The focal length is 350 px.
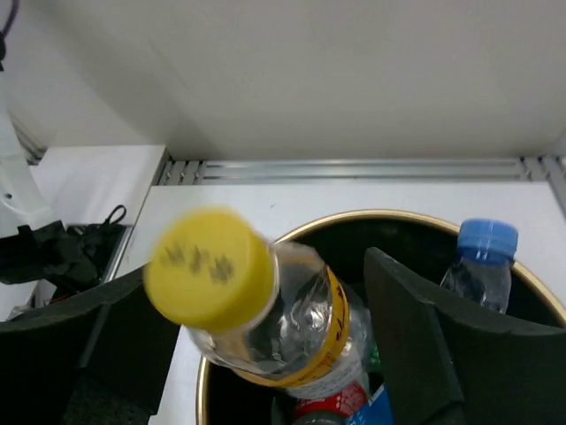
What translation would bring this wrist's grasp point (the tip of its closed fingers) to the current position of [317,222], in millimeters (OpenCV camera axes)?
(25, -10, 105)

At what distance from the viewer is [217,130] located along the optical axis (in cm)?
64.9

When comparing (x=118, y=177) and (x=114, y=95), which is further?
(x=118, y=177)

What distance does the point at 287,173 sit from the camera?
64.9 cm

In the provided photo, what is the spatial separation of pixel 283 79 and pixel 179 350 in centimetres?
42.7

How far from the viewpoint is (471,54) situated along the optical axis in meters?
0.495

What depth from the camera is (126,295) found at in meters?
0.092

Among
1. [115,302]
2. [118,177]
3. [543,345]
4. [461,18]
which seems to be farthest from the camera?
[118,177]

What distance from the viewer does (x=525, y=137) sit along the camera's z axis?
60.6 centimetres

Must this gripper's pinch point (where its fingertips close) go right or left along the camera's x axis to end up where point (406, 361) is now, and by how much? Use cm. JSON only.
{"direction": "right", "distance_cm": 3.8}

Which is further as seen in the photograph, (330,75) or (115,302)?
(330,75)

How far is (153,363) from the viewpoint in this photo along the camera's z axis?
11.0 centimetres

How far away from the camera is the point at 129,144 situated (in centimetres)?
70.8

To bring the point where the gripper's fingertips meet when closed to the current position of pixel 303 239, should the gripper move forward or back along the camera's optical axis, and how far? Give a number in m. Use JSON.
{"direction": "forward", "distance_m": 0.107}

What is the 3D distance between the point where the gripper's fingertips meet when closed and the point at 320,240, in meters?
0.116

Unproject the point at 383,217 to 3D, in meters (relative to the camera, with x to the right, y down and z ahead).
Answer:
(0.067, 0.005, 0.253)

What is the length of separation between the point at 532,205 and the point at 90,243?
712mm

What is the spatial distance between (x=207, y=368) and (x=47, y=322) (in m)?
0.156

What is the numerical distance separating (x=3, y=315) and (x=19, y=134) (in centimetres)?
37.6

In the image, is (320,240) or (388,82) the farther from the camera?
(388,82)

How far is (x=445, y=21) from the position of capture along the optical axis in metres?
0.461

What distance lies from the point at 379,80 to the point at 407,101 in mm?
64

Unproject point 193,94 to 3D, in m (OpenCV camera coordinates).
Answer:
(-0.166, -0.196, 0.587)

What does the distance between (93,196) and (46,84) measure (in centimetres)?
20.7

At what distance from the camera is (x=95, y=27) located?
50.3 centimetres

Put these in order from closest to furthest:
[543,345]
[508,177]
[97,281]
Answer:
[543,345] → [97,281] → [508,177]

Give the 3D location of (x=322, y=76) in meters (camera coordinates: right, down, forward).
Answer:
(0.049, -0.208, 0.541)
